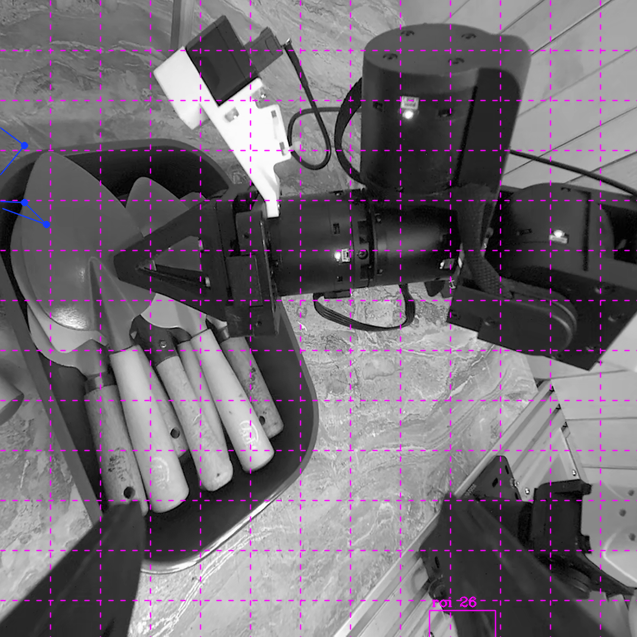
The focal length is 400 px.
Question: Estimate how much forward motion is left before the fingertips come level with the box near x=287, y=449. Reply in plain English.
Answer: 15.5 centimetres along the approach axis.

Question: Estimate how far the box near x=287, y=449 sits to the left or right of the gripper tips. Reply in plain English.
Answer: My estimate is 0.4 centimetres to the left.

